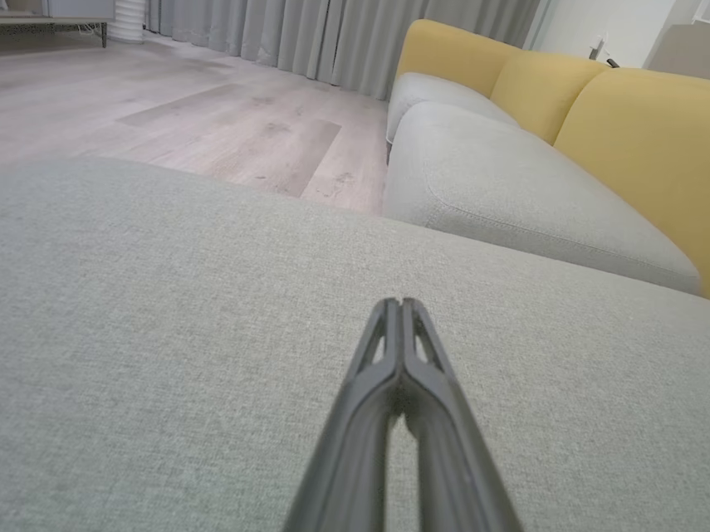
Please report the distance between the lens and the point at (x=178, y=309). Looks like 9.0in.
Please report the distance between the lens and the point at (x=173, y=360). Looks like 7.8in.
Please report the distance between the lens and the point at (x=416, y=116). Looks like 50.7in.
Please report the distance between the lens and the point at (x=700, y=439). Looks like 8.5in.
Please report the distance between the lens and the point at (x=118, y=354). Looks like 7.7in.
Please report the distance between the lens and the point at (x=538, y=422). Looks like 8.1in.
